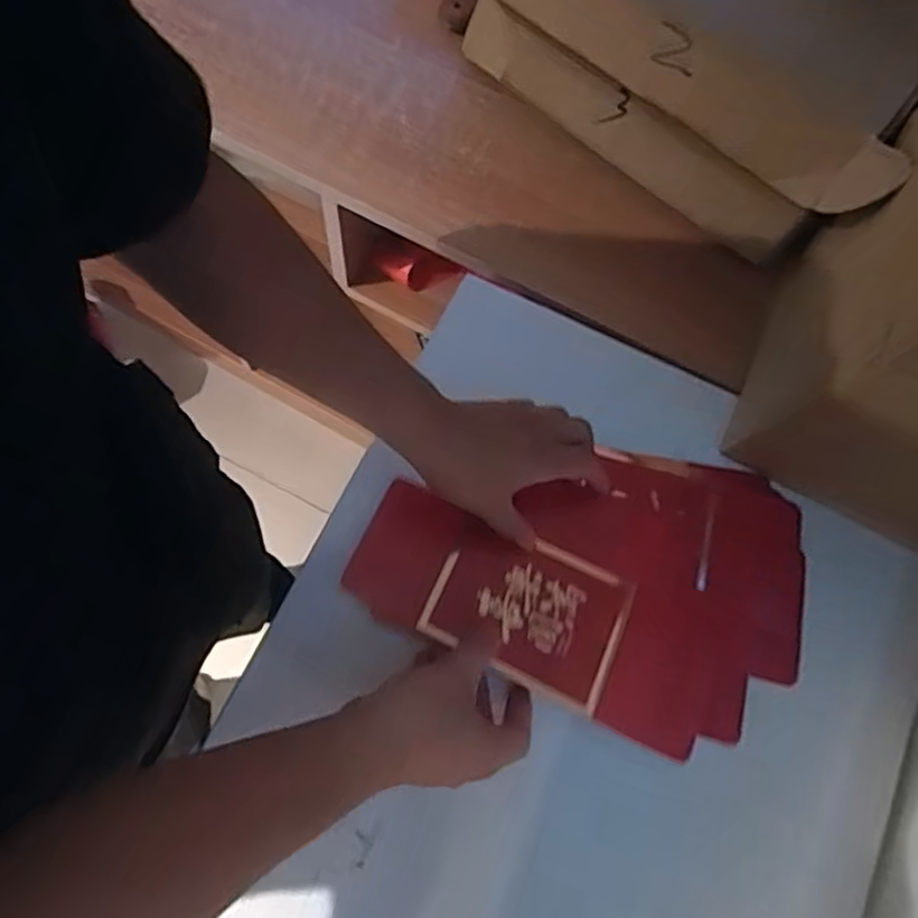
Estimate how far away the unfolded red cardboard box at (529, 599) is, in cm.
46.1
